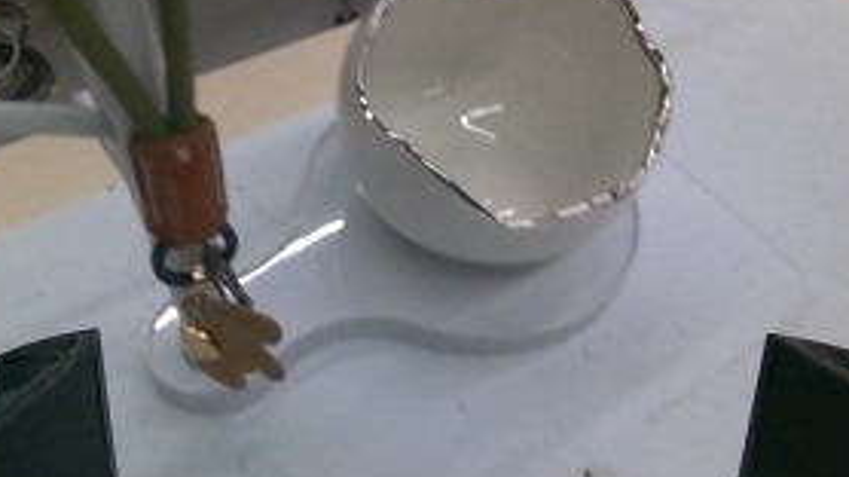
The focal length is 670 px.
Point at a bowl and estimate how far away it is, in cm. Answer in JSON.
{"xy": [505, 87], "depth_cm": 31.6}
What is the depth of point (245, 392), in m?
0.275
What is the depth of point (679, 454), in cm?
27.6
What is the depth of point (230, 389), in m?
0.269
